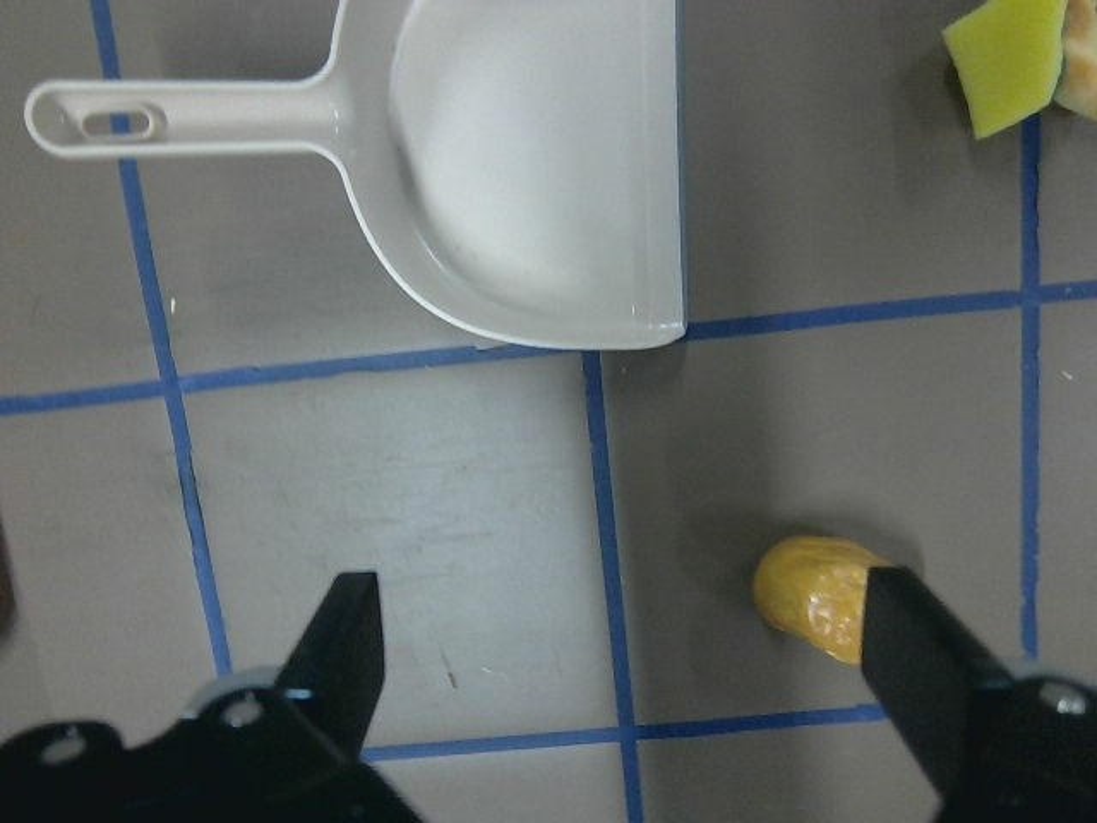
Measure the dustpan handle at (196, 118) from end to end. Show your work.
Real span ≈ 13.6 cm
Opposite edges: (26, 120), (338, 118)
Span in pixels = √((338 - 26)² + (120 - 118)²) = 312 px
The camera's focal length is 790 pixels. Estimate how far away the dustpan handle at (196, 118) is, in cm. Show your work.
Depth = focal length · real span / span in pixels = 790 · 13.6 / 312 = 34.4 cm
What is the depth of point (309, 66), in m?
0.44
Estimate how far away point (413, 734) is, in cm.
47.1
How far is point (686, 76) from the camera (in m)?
0.43
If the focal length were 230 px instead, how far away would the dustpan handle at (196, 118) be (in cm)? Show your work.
Depth = focal length · real span / span in pixels = 230 · 13.6 / 312 = 10.0 cm
